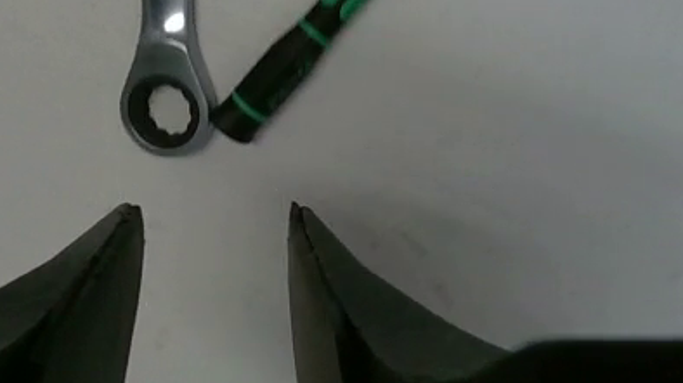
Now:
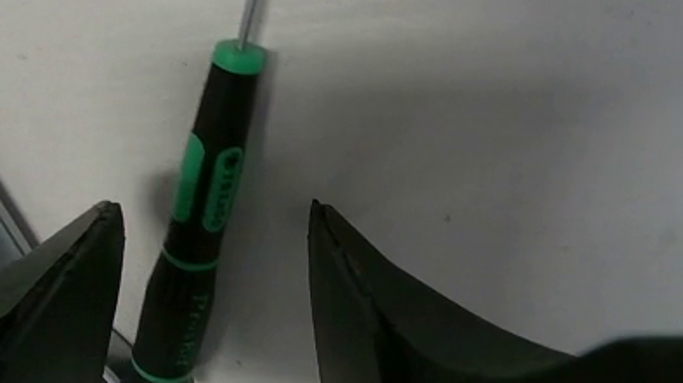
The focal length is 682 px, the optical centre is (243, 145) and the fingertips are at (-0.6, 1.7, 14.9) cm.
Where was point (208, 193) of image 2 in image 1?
out of view
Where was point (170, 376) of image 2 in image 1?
[260, 111]
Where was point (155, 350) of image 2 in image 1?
[256, 87]
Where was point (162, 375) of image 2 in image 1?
[253, 107]
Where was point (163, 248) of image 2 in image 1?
[302, 17]
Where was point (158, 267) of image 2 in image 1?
[289, 30]
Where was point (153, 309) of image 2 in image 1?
[269, 60]
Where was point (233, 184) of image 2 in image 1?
out of view
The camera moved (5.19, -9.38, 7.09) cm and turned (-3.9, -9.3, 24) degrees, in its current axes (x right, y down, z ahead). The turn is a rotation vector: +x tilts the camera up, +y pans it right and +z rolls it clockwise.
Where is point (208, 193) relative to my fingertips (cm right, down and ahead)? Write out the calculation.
Same point in image 1: out of view, so can't triangulate
Depth ≈ 14.3 cm
Right of the camera = (x - centre x) · depth / focal length = (208 - 243) · 14.3 / 682 = -0.7 cm
Down from the camera = (y - centre y) · depth / focal length = (193 - 145) · 14.3 / 682 = 1.0 cm
From the fingertips = (right, down, depth) - fingertips = (-0.7, 1.0, 14.3) - (-0.6, 1.7, 14.9) = (-0.1, -0.7, -0.6) cm
If I closed now, would that point be between the fingertips? yes
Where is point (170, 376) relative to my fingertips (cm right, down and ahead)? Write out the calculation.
Same point in image 1: (260, 111)
Lens distortion: small
Corrected for the turn = (260, 111) rotated by (3.9, 9.3, -24) degrees = (344, 37)
Disparity in y = 37 - 376 = -339 px
Pixels from centre = 37 - 145 = -108 px
Depth = (focal length · move down - pixels from centre · move ahead) / disparity = (682 · (-9.38) - (-108) · 7.09) / (-339) = (-6397.16 - (-765.72)) / (-339) = -5631.44 / (-339) = 16.6 cm
Right of the camera = (x - centre x) · depth / focal length = (170 - 243) · 16.6 / 682 = -1.8 cm
Down from the camera = (y - centre y) · depth / focal length = (376 - 145) · 16.6 / 682 = 5.6 cm
From the fingertips = (right, down, depth) - fingertips = (-1.8, 5.6, 16.6) - (-0.6, 1.7, 14.9) = (-1.2, 3.9, 1.7) cm
If I closed now, would that point be between the fingertips? no
